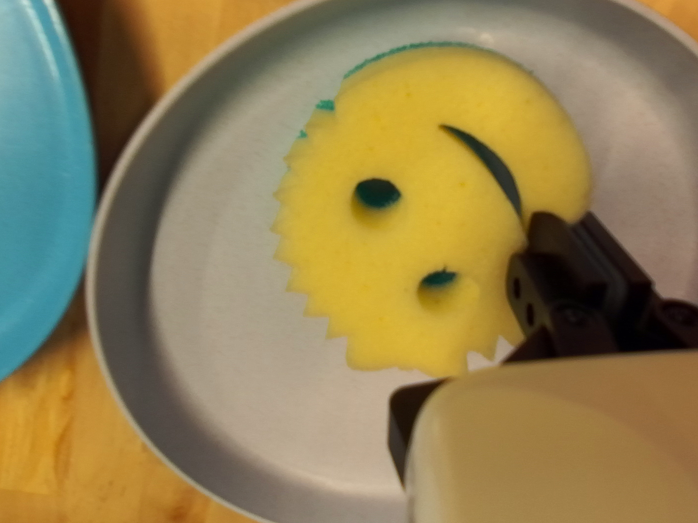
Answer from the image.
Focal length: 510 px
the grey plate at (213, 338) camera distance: 21.7cm
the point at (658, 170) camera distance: 19.0cm
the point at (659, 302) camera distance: 11.4cm
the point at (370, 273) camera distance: 15.6cm
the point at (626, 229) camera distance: 20.2cm
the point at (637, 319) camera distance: 11.5cm
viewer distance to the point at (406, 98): 13.6cm
